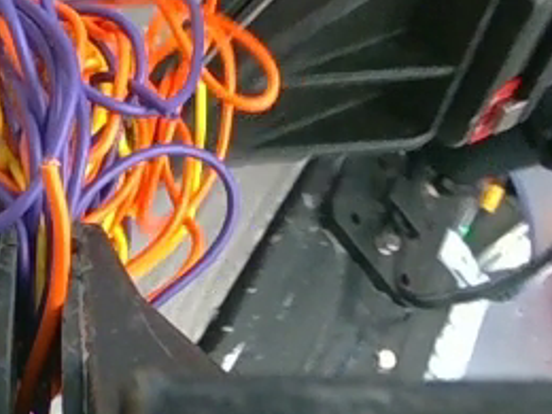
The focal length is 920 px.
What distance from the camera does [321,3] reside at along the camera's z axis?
197 millimetres

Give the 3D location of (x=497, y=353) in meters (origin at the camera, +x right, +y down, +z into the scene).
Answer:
(0.110, 0.074, 0.521)

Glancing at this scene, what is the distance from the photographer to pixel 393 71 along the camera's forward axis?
0.724 feet

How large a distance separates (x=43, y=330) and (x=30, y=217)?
0.02 metres

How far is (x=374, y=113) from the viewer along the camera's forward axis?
23.7 centimetres

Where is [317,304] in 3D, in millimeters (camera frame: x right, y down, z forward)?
(16, 43, 430)

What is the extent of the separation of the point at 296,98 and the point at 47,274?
0.12m

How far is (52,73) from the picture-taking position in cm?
12.8

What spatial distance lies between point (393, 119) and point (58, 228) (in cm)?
13.2

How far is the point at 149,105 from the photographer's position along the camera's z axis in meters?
0.16

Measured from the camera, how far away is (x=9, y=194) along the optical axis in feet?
0.41

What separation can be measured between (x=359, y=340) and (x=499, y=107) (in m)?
0.22

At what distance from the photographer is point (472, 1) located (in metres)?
0.21

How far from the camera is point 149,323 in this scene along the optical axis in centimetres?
9.6

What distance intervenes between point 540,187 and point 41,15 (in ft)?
1.66

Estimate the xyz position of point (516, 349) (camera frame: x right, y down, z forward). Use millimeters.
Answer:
(122, 74, 535)

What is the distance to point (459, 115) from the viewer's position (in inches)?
9.27

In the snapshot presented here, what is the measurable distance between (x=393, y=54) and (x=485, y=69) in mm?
20
